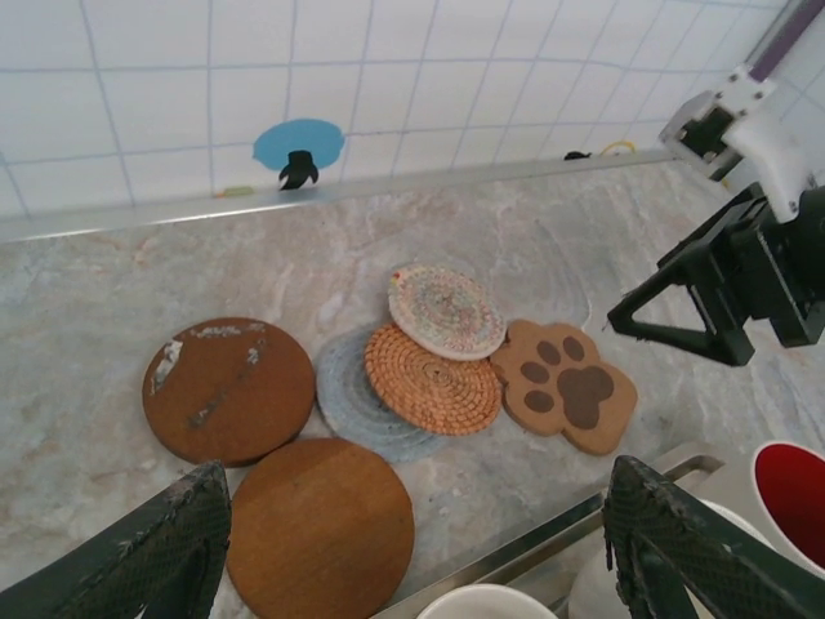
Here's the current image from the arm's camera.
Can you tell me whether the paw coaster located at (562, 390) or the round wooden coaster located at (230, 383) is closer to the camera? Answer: the round wooden coaster
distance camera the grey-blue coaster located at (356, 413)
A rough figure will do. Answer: roughly 347 mm
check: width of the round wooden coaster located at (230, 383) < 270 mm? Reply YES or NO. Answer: YES
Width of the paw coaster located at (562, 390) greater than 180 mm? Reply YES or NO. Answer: NO
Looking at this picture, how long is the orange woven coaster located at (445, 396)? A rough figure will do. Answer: roughly 103 mm
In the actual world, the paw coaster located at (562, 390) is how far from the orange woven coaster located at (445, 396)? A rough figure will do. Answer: roughly 106 mm
